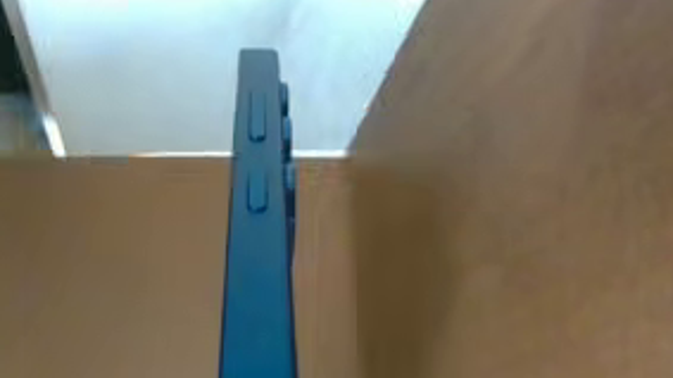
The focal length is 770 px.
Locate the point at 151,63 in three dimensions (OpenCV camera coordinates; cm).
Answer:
(-19.1, -12.8, 78.7)

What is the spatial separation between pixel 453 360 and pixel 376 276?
0.23m

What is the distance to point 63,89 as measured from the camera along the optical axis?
82.9cm

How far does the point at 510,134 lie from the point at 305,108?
39.8 cm

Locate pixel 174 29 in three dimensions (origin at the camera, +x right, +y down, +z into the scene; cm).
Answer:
(-15.5, -15.1, 73.5)

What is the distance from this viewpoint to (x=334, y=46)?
0.78 meters

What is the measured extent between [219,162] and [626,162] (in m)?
0.62

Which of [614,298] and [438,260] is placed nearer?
[614,298]

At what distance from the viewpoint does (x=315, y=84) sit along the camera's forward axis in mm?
850

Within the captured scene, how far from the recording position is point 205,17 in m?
0.72

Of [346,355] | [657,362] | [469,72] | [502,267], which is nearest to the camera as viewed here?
[657,362]

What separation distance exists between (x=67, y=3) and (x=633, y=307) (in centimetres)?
54.0

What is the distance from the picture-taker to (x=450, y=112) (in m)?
0.65

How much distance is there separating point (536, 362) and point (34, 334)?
1.880ft

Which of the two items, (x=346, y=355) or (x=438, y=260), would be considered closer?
(x=438, y=260)

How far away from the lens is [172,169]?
92.9cm

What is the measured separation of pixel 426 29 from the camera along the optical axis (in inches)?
28.13

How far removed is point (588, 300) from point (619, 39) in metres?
0.14

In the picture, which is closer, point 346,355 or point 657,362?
point 657,362

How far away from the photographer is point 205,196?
36.35 inches

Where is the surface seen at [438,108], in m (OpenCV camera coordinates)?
(0.086, -0.068, 0.679)

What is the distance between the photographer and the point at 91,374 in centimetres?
82.4

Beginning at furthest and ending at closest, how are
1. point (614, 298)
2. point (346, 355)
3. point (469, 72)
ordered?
1. point (346, 355)
2. point (469, 72)
3. point (614, 298)
